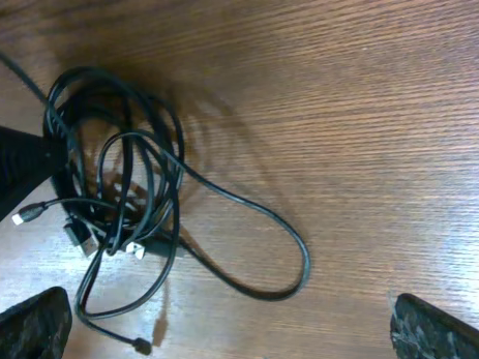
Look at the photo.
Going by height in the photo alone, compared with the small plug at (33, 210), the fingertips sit lower.
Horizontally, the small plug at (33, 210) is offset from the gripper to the left.
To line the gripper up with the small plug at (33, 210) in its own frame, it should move 15.8 centimetres left and 5.5 centimetres down.
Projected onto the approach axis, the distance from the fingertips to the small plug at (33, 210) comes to 15.7 centimetres.
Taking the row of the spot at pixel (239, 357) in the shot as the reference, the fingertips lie above it.
